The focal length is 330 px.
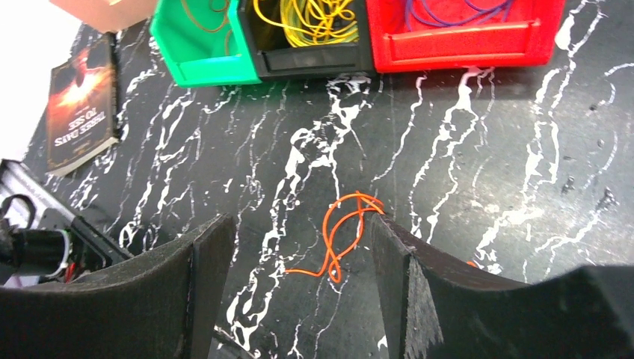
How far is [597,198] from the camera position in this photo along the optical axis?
0.681 ft

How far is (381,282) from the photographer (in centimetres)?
12.7

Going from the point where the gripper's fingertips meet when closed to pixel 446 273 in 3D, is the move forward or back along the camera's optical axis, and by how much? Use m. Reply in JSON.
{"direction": "back", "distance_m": 0.072}

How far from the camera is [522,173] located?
23.0 centimetres

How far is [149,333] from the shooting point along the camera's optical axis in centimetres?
7.4

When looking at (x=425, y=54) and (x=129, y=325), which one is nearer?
(x=129, y=325)

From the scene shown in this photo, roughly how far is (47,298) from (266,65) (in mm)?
292

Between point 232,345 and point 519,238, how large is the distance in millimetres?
266

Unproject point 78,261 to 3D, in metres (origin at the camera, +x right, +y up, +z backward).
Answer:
(-0.332, -0.109, -0.444)

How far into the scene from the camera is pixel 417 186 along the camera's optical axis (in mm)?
261

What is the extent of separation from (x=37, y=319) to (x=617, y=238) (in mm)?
274

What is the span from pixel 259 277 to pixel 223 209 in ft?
0.283

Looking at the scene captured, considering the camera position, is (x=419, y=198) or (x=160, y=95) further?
(x=160, y=95)

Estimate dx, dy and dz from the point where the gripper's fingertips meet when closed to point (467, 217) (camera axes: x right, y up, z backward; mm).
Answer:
(119, -8, -91)

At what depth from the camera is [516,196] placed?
229 mm

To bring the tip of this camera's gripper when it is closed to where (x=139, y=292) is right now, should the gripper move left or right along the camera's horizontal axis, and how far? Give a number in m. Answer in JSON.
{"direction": "left", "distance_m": 0.031}

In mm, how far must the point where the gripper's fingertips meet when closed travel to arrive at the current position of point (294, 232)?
158

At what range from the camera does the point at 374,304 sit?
257 millimetres

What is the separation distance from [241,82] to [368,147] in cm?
15.2

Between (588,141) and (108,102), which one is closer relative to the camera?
(588,141)

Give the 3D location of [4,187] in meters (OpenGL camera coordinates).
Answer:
(-0.599, -0.009, -0.615)

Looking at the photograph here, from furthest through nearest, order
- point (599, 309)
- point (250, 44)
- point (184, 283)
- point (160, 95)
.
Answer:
point (160, 95) → point (250, 44) → point (184, 283) → point (599, 309)

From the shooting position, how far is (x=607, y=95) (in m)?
0.217

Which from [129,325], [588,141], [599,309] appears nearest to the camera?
[599,309]

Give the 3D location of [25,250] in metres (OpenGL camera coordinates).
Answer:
(-0.366, -0.084, -0.401)

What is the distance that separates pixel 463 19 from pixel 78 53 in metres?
0.620

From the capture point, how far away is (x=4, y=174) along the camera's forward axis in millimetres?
625
